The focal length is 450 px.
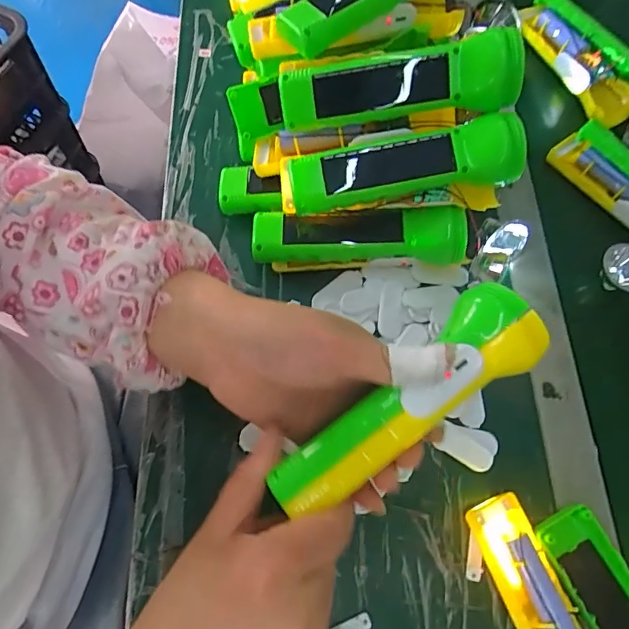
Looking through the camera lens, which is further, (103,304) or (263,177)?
(263,177)

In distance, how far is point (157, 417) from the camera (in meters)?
0.332

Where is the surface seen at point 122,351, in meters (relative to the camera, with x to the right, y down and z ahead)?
(-0.100, 0.019, 0.237)

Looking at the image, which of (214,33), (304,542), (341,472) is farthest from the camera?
(214,33)

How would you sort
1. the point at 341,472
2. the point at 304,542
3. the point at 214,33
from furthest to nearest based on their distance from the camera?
1. the point at 214,33
2. the point at 341,472
3. the point at 304,542

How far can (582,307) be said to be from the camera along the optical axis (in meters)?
0.420

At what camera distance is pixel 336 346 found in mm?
218

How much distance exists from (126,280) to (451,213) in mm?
239

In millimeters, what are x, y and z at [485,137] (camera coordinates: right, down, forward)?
(120, -124, 317)

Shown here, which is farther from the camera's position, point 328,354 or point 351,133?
point 351,133

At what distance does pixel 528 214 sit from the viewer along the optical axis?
383mm

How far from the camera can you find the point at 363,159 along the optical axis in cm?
32.7

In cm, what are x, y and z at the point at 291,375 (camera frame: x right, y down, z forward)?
(-1.1, 3.0, 22.5)

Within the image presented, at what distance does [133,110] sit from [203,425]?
78.2 cm

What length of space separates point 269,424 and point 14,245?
0.189 meters

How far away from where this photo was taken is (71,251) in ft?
0.863

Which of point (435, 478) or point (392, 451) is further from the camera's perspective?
point (435, 478)

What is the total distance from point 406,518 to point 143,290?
234mm

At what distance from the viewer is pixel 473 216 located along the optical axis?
366 mm

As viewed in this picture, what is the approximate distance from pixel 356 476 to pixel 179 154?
12.52 inches

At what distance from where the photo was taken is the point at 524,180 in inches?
16.13

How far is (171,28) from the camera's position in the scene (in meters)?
0.772

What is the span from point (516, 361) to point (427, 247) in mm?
129
